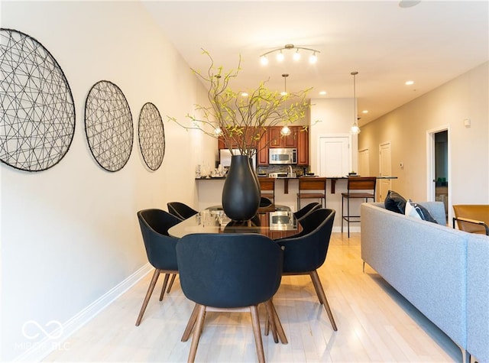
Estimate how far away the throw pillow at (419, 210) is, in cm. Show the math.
Opposite edges: (404, 212), (437, 221)
Actual size: about 28.1 cm
Apparent size = sqrt((437 - 404)^2 + (221 - 212)^2) = 34 px
Focal length: about 270 px
Distance from the camera = focal length * actual size / apparent size = 270 * 28.1 / 34 = 223.1 cm
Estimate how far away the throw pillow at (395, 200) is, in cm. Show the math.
Opposite edges: (384, 198), (405, 205)
Actual size: about 20.7 cm
Apparent size = sqrt((405 - 384)^2 + (205 - 198)^2) = 22 px
Distance from the camera = focal length * actual size / apparent size = 270 * 20.7 / 22 = 254.0 cm
